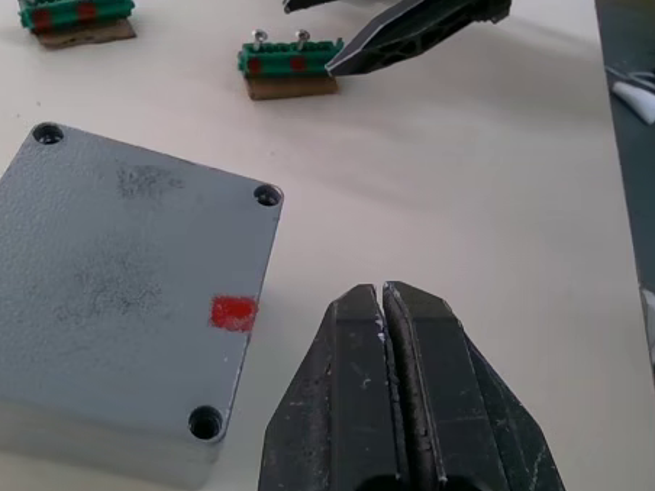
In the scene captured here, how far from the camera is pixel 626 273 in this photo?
25.7 cm

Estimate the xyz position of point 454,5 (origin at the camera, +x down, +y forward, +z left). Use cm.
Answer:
(-10.1, 24.0, -5.3)

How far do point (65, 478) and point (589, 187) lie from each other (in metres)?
0.256

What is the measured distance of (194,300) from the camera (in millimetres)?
138

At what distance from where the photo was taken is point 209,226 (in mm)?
151

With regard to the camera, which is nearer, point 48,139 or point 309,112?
point 48,139

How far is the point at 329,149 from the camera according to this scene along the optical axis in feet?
0.822

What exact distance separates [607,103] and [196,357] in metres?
0.294

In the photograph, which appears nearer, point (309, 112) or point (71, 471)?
point (71, 471)

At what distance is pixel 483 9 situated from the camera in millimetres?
249

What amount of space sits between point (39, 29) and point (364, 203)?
157 mm

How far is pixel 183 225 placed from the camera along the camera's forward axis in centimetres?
14.9

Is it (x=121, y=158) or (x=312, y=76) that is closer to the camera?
(x=121, y=158)

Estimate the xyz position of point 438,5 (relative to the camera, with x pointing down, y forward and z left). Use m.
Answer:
(-0.101, 0.241, -0.047)

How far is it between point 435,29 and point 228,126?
9.8 cm

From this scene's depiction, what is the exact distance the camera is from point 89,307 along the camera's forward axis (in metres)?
0.130

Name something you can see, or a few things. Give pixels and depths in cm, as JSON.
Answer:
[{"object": "lid", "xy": [94, 271], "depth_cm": 13.5}]

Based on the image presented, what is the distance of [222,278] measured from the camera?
143 millimetres
